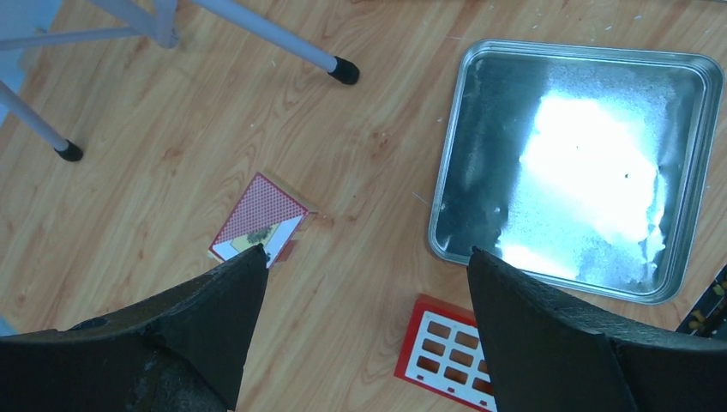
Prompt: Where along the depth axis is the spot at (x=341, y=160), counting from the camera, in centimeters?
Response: 34.3 cm

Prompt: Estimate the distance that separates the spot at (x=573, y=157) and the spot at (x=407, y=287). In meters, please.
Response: 0.172 m

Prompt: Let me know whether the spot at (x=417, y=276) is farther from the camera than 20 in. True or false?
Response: false

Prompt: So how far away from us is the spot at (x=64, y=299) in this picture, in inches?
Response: 16.5 in

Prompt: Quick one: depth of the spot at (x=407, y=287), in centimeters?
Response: 32.4 cm

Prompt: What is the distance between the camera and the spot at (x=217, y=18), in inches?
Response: 15.1 in

